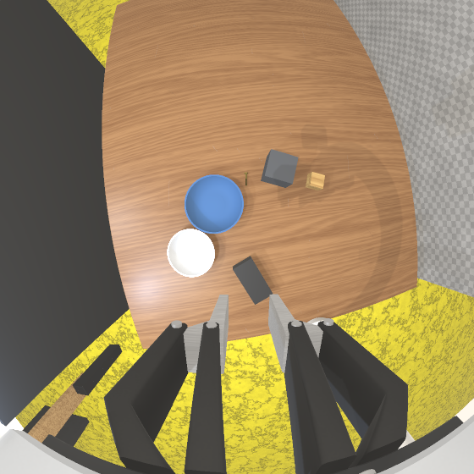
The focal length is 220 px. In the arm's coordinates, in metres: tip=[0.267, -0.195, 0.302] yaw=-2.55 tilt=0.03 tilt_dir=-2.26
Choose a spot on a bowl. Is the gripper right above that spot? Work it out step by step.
Bowl: at (190, 252)
Going straight down, the gripper lands at: (236, 248)
Error right in the image ≈ -0.091 m
Error up in the image ≈ -0.008 m
Image right, in the arm's axes = (cos(yaw), sin(yaw)) = (cos(-2.55), sin(-2.55)) = (-0.830, -0.558)
Image up, in the arm's axes = (-sin(yaw), cos(yaw)) = (0.558, -0.830)
Move = error right · image right + error up · image up = -0.091 · (-0.830, -0.558) + (-0.008) · (0.558, -0.830) = (0.071, 0.057) m
Target = tip + move = (0.267, -0.195) + (0.071, 0.057) = (0.338, -0.138) m
Distance to move = √(0.071² + 0.057²) = 0.091 m
Lined up (within 0.02 m)? 0.091 ≥ 0.02, so no
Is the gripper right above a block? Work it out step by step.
Block: at (252, 280)
Going straight down, the gripper lands at: (236, 248)
Error right in the image ≈ 0.031 m
Error up in the image ≈ -0.058 m
Image right, in the arm's axes = (cos(yaw), sin(yaw)) = (cos(-2.55), sin(-2.55)) = (-0.830, -0.558)
Image up, in the arm's axes = (-sin(yaw), cos(yaw)) = (0.558, -0.830)
Move = error right · image right + error up · image up = 0.031 · (-0.830, -0.558) + (-0.058) · (0.558, -0.830) = (-0.058, 0.031) m
Target = tip + move = (0.267, -0.195) + (-0.058, 0.031) = (0.209, -0.164) m
Distance to move = √((-0.058)² + 0.031²) = 0.066 m
Lined up (within 0.02 m)? 0.066 ≥ 0.02, so no
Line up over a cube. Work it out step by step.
Cube: at (279, 168)
Going straight down, the gripper lands at: (236, 248)
Error right in the image ≈ 0.075 m
Error up in the image ≈ 0.150 m
Image right, in the arm's axes = (cos(yaw), sin(yaw)) = (cos(-2.55), sin(-2.55)) = (-0.830, -0.558)
Image up, in the arm's axes = (-sin(yaw), cos(yaw)) = (0.558, -0.830)
Move = error right · image right + error up · image up = 0.075 · (-0.830, -0.558) + 0.150 · (0.558, -0.830) = (0.021, -0.166) m
Target = tip + move = (0.267, -0.195) + (0.021, -0.166) = (0.288, -0.361) m
Distance to move = √(0.021² + (-0.166)²) = 0.167 m
Lined up before moving (within 0.02 m)? 0.167 ≥ 0.02, so no
